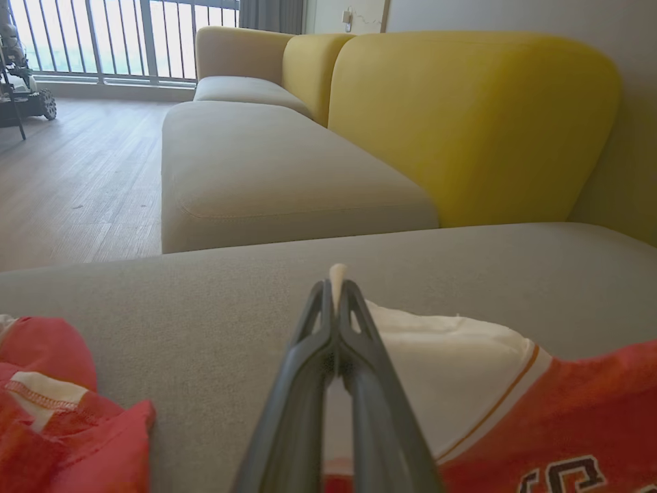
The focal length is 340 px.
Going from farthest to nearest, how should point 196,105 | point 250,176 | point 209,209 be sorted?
1. point 196,105
2. point 250,176
3. point 209,209

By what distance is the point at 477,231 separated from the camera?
528 millimetres

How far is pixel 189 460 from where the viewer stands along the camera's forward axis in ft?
0.617

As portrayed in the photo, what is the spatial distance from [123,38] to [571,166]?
3.889 metres

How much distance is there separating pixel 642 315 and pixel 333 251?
0.362m

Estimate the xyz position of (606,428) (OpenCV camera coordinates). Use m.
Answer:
(0.172, 0.113, 0.191)

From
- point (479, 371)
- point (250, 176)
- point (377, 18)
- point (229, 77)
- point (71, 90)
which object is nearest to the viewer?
point (479, 371)

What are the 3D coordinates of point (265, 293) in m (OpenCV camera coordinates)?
(-0.061, 0.046, 0.327)

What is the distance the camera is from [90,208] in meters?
1.267

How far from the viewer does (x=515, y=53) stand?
0.635 meters

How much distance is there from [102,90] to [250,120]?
118.09 inches

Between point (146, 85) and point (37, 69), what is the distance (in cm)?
94.5

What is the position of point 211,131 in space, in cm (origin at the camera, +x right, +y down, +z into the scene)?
(-32.7, -32.3, 95.7)

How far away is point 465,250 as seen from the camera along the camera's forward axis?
449mm

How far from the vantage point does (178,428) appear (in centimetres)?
20.3

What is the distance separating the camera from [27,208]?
1222 mm

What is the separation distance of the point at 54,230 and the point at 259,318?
3.911 feet

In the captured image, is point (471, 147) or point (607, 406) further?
point (471, 147)

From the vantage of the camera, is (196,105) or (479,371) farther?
(196,105)

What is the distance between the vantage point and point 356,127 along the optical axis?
1282mm

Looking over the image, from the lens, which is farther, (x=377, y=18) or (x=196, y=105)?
(x=377, y=18)

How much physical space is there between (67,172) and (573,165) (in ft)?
6.416

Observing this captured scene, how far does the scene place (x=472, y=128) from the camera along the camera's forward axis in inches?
27.74
